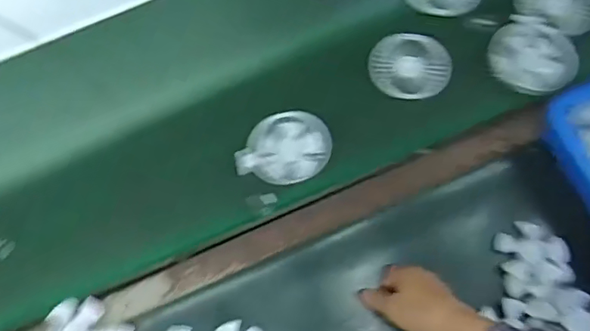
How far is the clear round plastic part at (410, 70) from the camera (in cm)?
70.4
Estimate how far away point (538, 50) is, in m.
0.67
